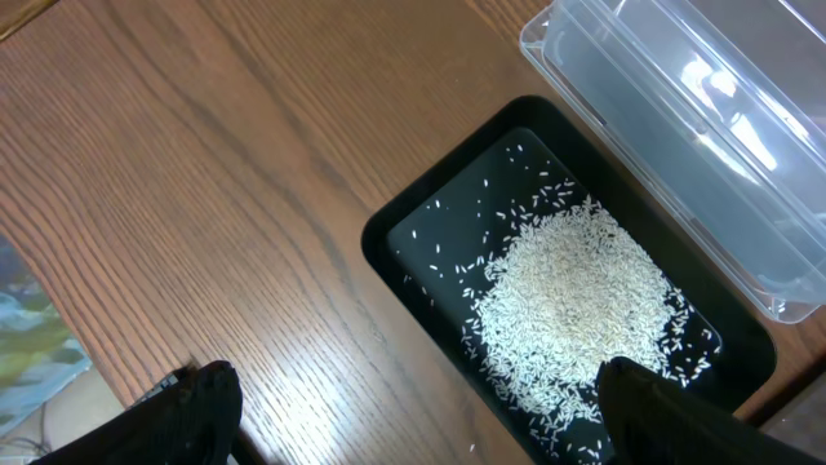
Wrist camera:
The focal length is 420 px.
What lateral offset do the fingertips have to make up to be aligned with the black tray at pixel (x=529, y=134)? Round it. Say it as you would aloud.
Ten centimetres to the right
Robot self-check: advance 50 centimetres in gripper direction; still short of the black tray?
No
